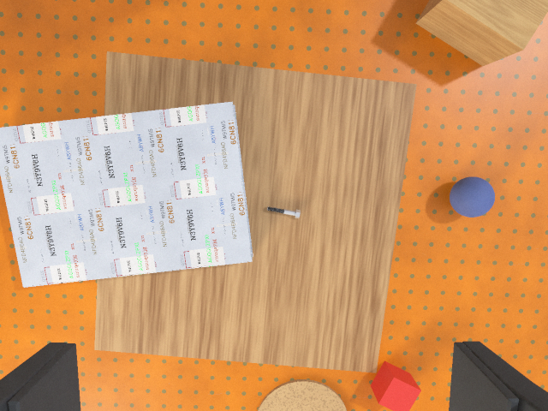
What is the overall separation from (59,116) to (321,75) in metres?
0.261

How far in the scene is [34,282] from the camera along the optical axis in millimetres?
383

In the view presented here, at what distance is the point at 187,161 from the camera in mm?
370

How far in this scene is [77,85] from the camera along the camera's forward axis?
0.384m

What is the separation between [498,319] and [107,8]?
509 mm

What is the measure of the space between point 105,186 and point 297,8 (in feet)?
0.819

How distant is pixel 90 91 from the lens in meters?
0.385

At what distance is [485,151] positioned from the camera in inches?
15.76

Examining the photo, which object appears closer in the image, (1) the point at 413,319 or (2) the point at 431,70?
(2) the point at 431,70

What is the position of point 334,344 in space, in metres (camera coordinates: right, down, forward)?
(0.065, 0.150, 0.424)

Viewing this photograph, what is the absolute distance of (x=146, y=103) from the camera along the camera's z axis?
388 millimetres

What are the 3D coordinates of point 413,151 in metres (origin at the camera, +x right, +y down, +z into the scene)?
(0.142, -0.054, 0.399)

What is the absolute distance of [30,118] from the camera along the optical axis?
1.272 feet

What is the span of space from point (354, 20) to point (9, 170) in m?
0.356

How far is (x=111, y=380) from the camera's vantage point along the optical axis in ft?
1.394

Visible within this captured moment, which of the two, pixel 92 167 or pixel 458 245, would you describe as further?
pixel 458 245
